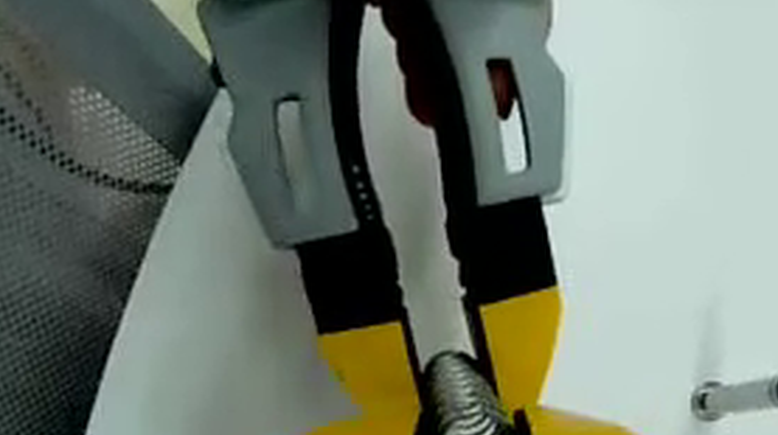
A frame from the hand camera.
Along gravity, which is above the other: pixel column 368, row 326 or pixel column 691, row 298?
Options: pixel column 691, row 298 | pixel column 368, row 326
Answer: pixel column 368, row 326
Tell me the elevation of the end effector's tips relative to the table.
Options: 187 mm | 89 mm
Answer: 89 mm
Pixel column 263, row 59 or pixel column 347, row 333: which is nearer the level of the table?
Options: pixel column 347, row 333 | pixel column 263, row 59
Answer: pixel column 347, row 333
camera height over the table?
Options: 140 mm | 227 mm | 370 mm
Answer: 227 mm
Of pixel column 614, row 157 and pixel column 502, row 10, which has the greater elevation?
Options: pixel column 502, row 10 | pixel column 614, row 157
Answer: pixel column 502, row 10
